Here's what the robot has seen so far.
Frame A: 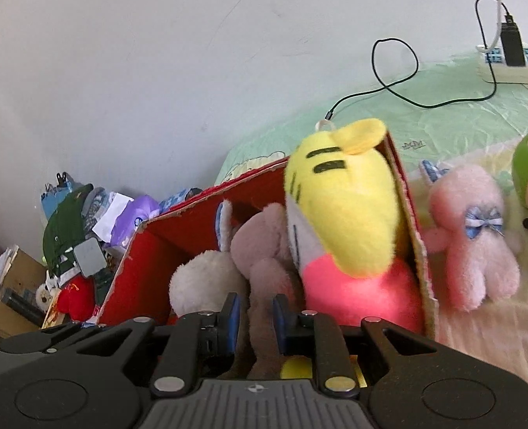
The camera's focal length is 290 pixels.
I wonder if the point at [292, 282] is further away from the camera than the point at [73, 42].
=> no
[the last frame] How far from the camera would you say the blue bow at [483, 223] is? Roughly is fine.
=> The camera is separated from the blue bow at [483, 223] by 18 cm.
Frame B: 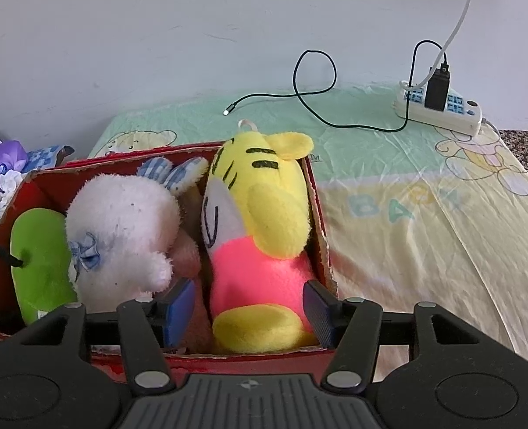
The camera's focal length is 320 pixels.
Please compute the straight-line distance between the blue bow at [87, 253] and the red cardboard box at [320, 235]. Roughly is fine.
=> In the real scene, the blue bow at [87, 253] and the red cardboard box at [320, 235] are separated by 15 cm, point to point.
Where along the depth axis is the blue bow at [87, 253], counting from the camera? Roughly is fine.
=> In camera coordinates, the blue bow at [87, 253] has a depth of 18 cm.
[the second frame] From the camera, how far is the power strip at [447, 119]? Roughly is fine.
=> Looking through the camera, the power strip at [447, 119] is about 50 cm away.
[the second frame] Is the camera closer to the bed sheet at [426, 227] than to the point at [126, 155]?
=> no
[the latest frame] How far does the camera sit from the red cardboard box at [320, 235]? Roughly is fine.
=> The camera sees the red cardboard box at [320, 235] at a depth of 21 cm.
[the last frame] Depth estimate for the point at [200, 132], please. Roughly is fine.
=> Looking through the camera, the point at [200, 132] is about 56 cm away.
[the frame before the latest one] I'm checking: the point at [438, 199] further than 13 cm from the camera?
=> yes
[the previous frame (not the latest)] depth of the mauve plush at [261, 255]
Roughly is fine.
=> The scene depth at the mauve plush at [261, 255] is 22 cm.
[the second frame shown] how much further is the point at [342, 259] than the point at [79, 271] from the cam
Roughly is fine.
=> Taking the point at [79, 271] as the reference, the point at [342, 259] is farther away by 16 cm.
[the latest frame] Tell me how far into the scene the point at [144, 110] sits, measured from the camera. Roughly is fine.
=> Measured from the camera, the point at [144, 110] is 64 cm away.
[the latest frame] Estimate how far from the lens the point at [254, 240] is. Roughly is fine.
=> Seen from the camera, the point at [254, 240] lies at a depth of 20 cm.
